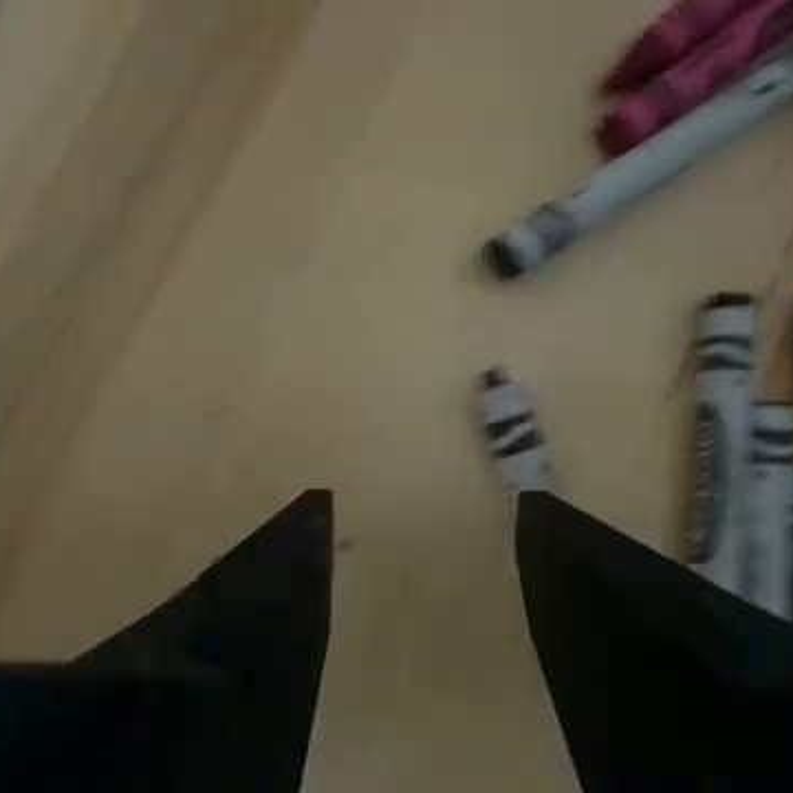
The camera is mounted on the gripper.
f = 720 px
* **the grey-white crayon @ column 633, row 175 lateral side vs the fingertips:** right
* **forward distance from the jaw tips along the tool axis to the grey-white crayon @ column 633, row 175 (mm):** 41
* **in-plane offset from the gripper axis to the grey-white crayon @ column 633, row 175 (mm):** right 39 / up 50
